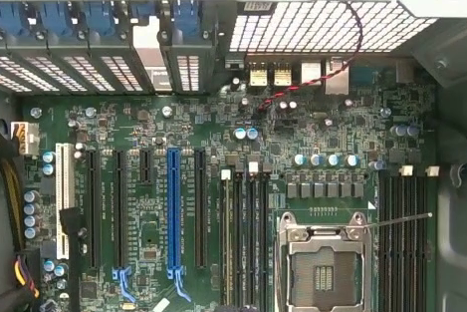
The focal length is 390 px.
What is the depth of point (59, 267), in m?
0.294
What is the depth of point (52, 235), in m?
0.301
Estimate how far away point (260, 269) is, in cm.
30.3
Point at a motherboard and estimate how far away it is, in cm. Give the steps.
Pixel: (287, 209)
Edge pixels: (27, 229), (433, 222)
Span in the image = √((433 - 27)² + (229 - 222)²) = 406 px
Real span ≈ 31.4 cm
Distance from the camera = focal length · real span / span in the image = 390 · 31.4 / 406 = 30.2 cm
